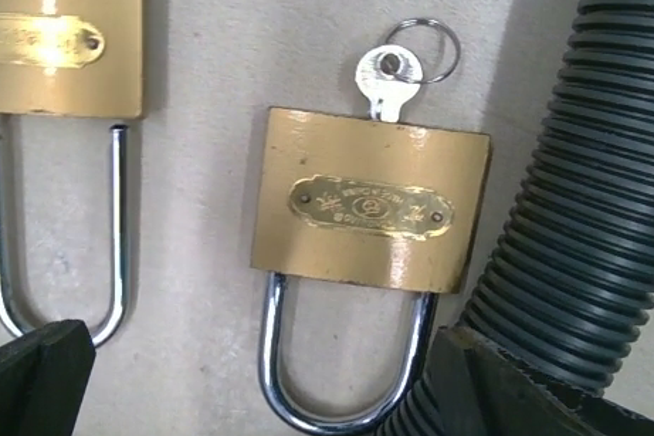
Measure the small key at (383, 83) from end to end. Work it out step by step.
True size ≈ 1.9 cm
Endpoints: (370, 103), (406, 50)
Size in pixels = √((406 - 370)² + (103 - 50)²) = 64 px
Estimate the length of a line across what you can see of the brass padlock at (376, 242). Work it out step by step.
True size ≈ 6.6 cm
Endpoints: (256, 228), (468, 254)
Size in pixels = √((468 - 256)² + (254 - 228)²) = 214 px
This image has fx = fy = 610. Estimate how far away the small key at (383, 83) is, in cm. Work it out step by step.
Distance = focal length · true size / size in pixels = 610 · 1.9 / 64 = 18.1 cm
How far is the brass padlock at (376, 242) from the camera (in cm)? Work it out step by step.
Distance = focal length · true size / size in pixels = 610 · 6.6 / 214 = 18.8 cm
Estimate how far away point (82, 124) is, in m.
0.197
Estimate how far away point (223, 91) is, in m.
0.194
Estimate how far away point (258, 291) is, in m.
0.209
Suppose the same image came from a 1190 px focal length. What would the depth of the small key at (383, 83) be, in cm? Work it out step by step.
Distance = focal length · true size / size in pixels = 1190 · 1.9 / 64 = 35.3 cm
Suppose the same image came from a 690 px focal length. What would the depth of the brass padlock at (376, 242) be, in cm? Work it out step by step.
Distance = focal length · true size / size in pixels = 690 · 6.6 / 214 = 21.3 cm
